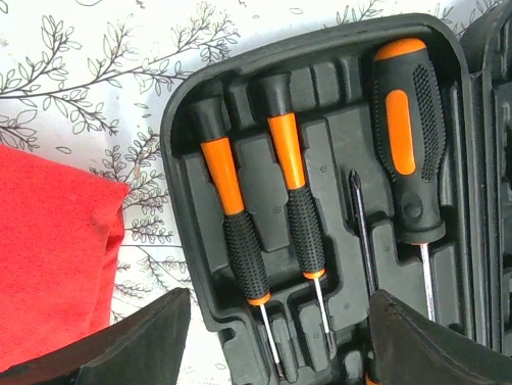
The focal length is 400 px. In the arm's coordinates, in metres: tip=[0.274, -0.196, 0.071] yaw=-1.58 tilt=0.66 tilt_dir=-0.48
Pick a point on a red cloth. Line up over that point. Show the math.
Red cloth: at (42, 229)
Going straight down, the gripper lands at: (254, 267)
Offset right in the image ≈ -0.081 m
Offset up in the image ≈ 0.024 m
Image right, in the arm's axes = (cos(yaw), sin(yaw)) = (cos(-1.58), sin(-1.58)) = (-0.009, -1.000)
Image up, in the arm's axes = (-sin(yaw), cos(yaw)) = (1.000, -0.009)
Move = offset right × image right + offset up × image up = -0.081 × (-0.009, -1.000) + 0.024 × (1.000, -0.009) = (0.025, 0.081) m
Goal = tip + move = (0.274, -0.196) + (0.025, 0.081) = (0.299, -0.115) m
Distance to move = √(0.025² + 0.081²) = 0.085 m
Lined up already (within 0.02 m)? 0.085 ≥ 0.02, so no
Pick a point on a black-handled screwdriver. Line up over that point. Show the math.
Black-handled screwdriver: at (243, 247)
Going straight down, the gripper lands at: (254, 267)
Offset right in the image ≈ -0.005 m
Offset up in the image ≈ 0.010 m
Image right, in the arm's axes = (cos(yaw), sin(yaw)) = (cos(-1.58), sin(-1.58)) = (-0.009, -1.000)
Image up, in the arm's axes = (-sin(yaw), cos(yaw)) = (1.000, -0.009)
Move = offset right × image right + offset up × image up = -0.005 × (-0.009, -1.000) + 0.010 × (1.000, -0.009) = (0.010, 0.005) m
Goal = tip + move = (0.274, -0.196) + (0.010, 0.005) = (0.284, -0.191) m
Distance to move = √(0.010² + 0.005²) = 0.011 m
Lined up already (within 0.02 m)? 0.011 < 0.02, so yes
